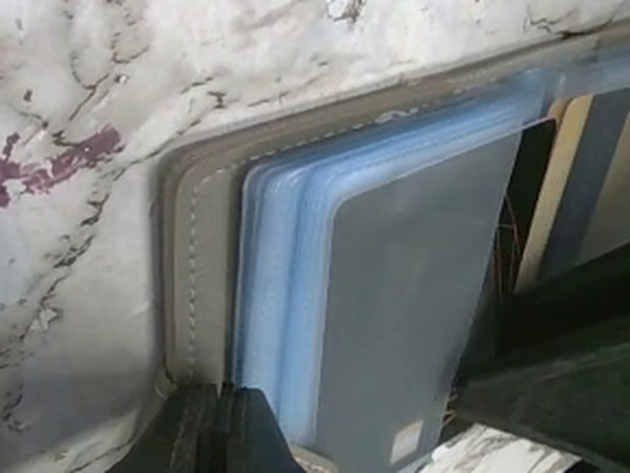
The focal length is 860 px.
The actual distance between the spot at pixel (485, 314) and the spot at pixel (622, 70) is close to 2.2 in.
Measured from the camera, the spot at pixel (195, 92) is 4.9 in away.
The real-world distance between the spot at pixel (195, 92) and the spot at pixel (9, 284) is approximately 1.5 in.
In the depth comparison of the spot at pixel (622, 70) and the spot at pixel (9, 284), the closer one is the spot at pixel (9, 284).
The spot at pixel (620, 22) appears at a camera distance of 7.5 in.
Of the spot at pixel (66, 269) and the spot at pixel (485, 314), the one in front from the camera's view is the spot at pixel (66, 269).
